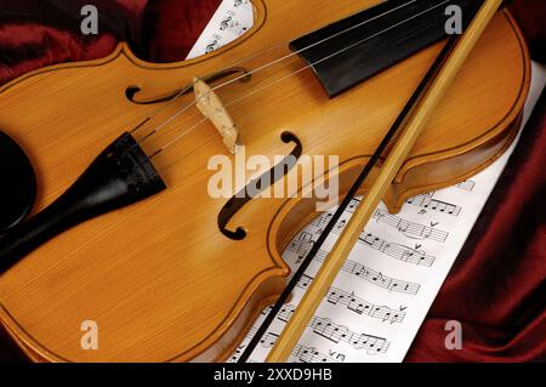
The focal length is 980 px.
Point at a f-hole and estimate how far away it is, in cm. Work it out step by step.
Position in the image: (256, 183)
Edges: (221, 231), (299, 138)
Size in the image = √((299 − 221)² + (231 − 138)²) = 121 px
Real size ≈ 6.2 cm
Depth = focal length × real size ÷ size in the image = 980 × 6.2 ÷ 121 = 50.2 cm
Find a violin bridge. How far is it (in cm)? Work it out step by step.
Position in the image: (216, 114)
Edges: (194, 78), (238, 148)
Size in the image = √((238 − 194)² + (148 − 78)²) = 83 px
Real size ≈ 4.3 cm
Depth = focal length × real size ÷ size in the image = 980 × 4.3 ÷ 83 = 50.8 cm
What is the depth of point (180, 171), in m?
0.509
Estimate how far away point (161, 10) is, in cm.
65.8
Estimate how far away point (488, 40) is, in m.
0.560
